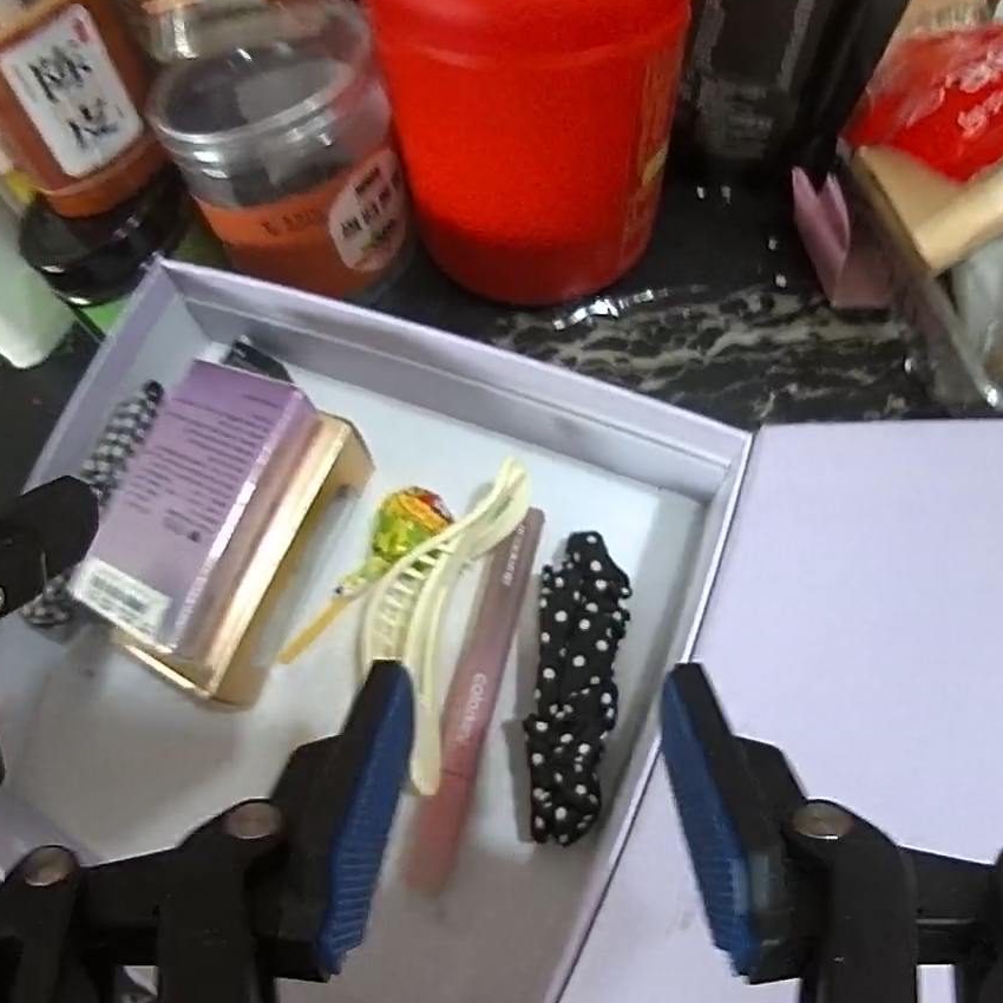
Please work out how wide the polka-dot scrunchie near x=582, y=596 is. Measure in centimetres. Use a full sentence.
The polka-dot scrunchie near x=582, y=596 measures 2.5 centimetres across.
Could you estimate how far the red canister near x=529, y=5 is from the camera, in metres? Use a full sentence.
The red canister near x=529, y=5 is at a depth of 0.158 metres.
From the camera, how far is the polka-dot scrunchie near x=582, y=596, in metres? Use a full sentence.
Along the camera's viewing axis, the polka-dot scrunchie near x=582, y=596 is 0.224 metres out.
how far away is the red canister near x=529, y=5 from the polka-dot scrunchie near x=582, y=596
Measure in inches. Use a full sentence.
The real-world distance between the polka-dot scrunchie near x=582, y=596 and the red canister near x=529, y=5 is approximately 6.8 inches.
